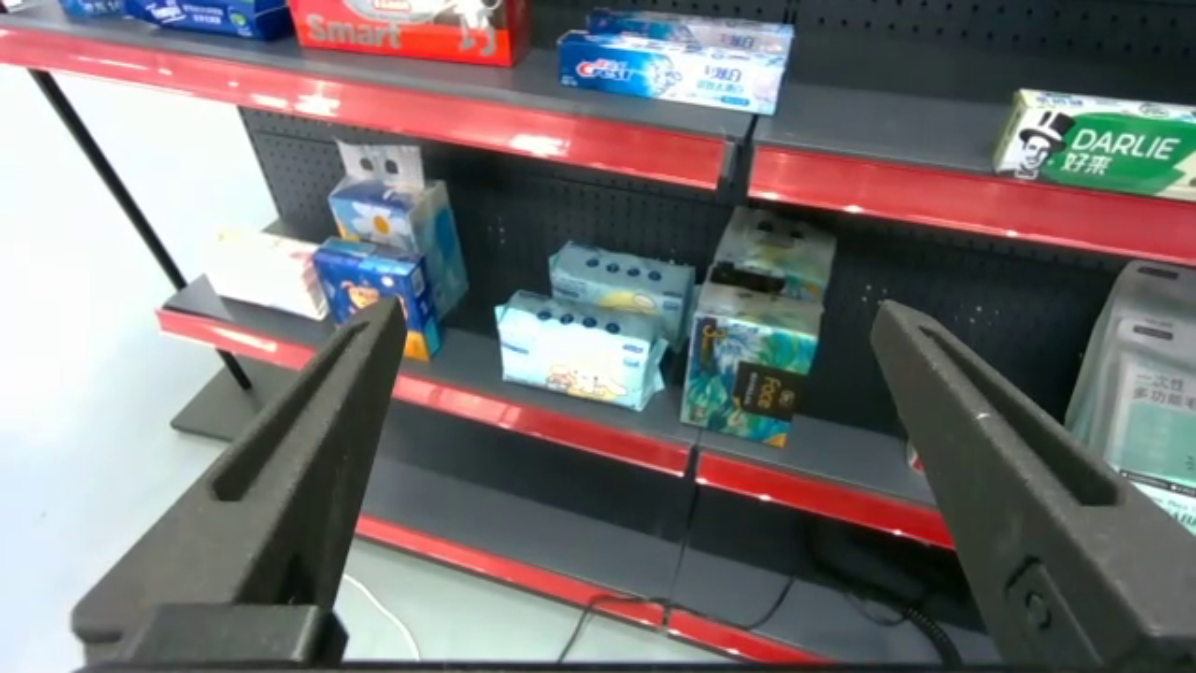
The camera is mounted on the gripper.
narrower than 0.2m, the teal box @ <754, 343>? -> Yep.
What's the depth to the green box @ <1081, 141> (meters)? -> 0.418m.
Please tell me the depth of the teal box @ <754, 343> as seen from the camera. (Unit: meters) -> 0.661m.
